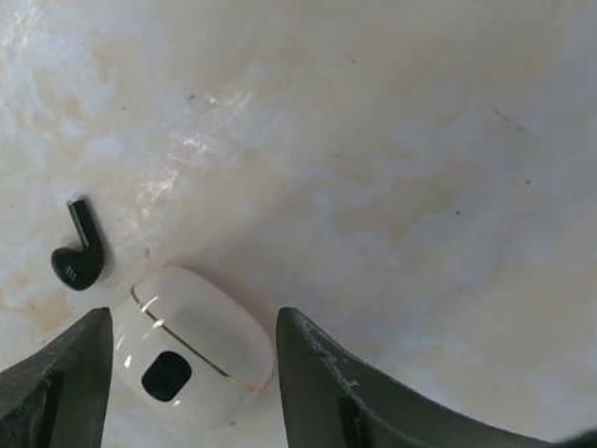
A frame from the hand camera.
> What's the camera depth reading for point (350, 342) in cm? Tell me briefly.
Roughly 18.5 cm.
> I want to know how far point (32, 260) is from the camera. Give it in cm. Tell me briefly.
Looks like 18.9 cm.
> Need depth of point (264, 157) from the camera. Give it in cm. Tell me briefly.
About 17.6 cm from the camera.
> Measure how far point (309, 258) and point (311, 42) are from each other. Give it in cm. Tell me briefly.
Roughly 6.7 cm in a straight line.
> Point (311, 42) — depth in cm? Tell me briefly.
The camera is 16.9 cm from point (311, 42).
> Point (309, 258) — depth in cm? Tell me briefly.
It's 18.1 cm away.
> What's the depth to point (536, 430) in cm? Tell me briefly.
Looks like 18.6 cm.
